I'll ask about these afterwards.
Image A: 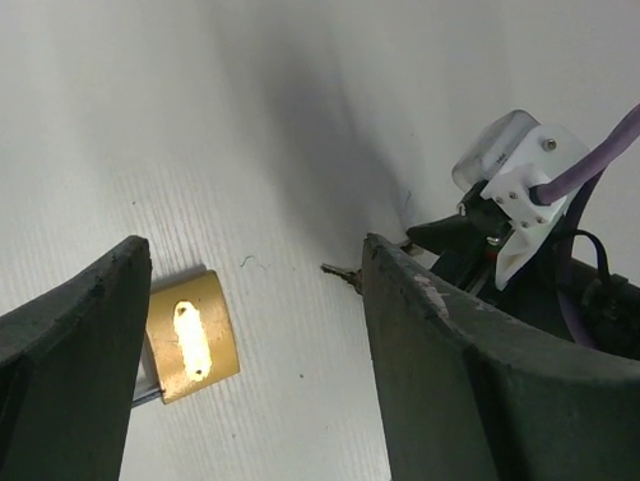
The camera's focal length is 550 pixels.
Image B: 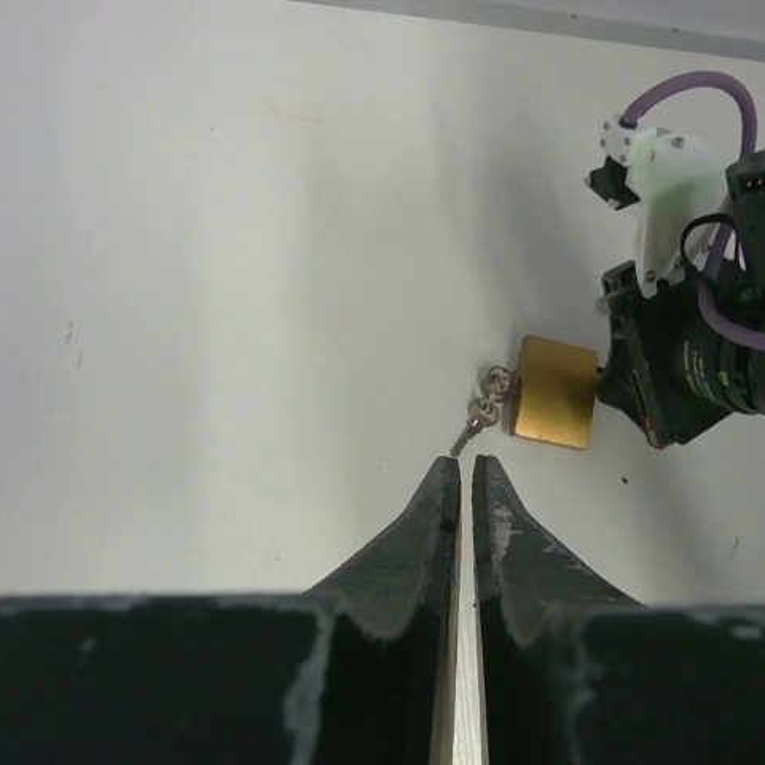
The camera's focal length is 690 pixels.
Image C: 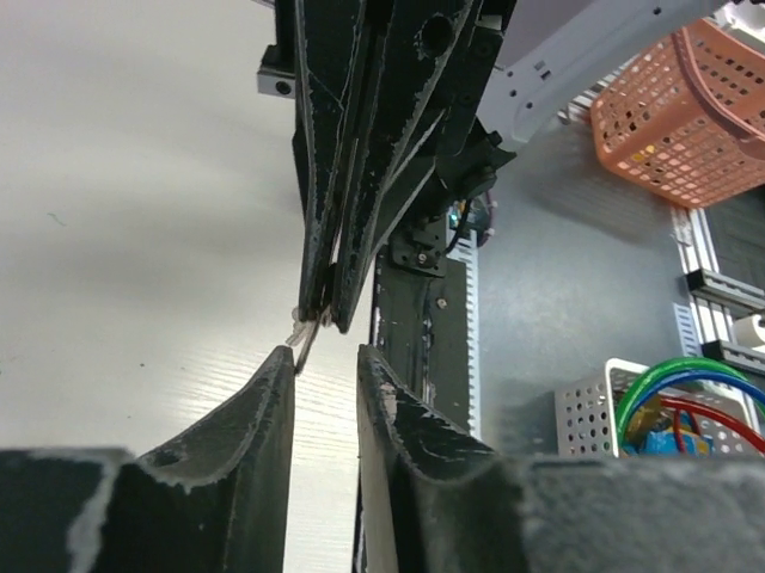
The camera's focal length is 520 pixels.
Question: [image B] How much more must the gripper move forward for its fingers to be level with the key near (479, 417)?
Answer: 182 mm.

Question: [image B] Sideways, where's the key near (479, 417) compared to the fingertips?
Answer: 5 mm to the right.

